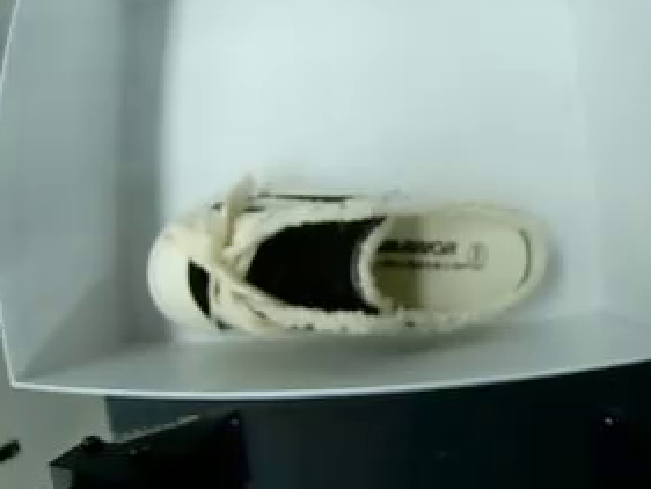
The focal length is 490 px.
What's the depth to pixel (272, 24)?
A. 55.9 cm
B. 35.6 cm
B. 35.6 cm
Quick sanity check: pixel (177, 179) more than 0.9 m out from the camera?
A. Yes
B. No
B. No
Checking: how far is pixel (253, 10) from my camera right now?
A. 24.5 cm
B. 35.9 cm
B. 35.9 cm
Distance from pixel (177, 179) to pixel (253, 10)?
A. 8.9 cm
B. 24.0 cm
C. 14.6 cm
C. 14.6 cm
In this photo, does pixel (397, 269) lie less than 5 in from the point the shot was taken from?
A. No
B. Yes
A. No
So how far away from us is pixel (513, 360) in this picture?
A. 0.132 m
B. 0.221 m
B. 0.221 m
